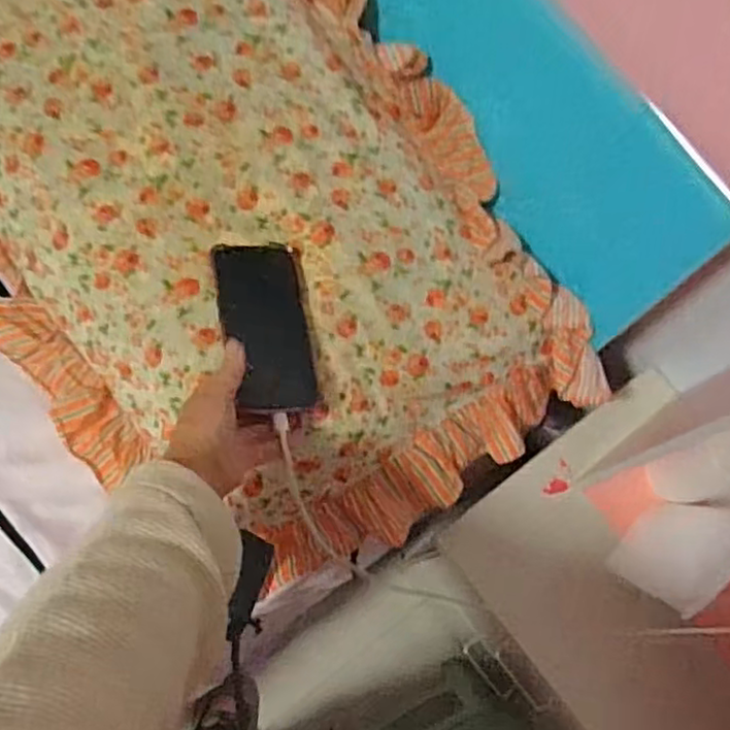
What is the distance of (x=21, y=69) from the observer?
73.6 cm

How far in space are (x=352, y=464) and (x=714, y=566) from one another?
402mm

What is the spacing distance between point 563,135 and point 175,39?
376 mm

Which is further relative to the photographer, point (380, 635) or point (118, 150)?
point (380, 635)

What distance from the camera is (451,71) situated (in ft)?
2.403

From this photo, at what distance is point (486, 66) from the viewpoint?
707 millimetres

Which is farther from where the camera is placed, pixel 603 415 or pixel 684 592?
pixel 603 415

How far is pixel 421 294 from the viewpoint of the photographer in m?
0.697

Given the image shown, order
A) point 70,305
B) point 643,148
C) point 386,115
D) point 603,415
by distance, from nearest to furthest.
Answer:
point 643,148 → point 70,305 → point 386,115 → point 603,415

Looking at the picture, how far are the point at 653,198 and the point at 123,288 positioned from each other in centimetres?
46.3

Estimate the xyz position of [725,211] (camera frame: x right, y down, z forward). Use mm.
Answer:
(273, -107, 584)

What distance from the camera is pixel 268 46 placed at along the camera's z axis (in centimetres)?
76.2

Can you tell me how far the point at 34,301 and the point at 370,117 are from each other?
0.383 meters

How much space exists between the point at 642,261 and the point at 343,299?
26.5 cm

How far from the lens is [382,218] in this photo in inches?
27.80

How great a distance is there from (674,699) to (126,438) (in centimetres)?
66.8

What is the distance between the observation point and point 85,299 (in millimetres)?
680

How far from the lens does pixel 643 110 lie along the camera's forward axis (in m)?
0.622

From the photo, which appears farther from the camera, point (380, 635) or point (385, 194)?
point (380, 635)

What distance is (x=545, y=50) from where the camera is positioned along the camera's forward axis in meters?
0.664

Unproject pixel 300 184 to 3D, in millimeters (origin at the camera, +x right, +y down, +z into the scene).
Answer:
(-61, -156, 703)

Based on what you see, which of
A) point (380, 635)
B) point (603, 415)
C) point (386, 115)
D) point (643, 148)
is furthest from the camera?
point (380, 635)

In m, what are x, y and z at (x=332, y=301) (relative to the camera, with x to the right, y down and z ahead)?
(-0.031, -0.049, 0.673)
